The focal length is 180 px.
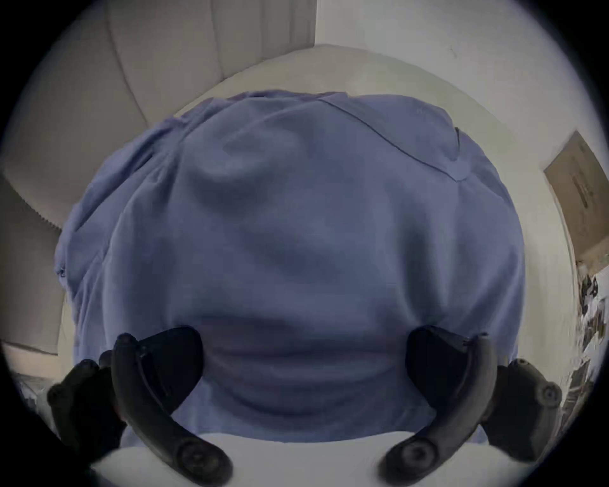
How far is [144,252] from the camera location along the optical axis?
0.322 ft

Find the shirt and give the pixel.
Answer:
(297, 214)

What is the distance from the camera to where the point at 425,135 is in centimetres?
13.3

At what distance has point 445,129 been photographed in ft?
0.432
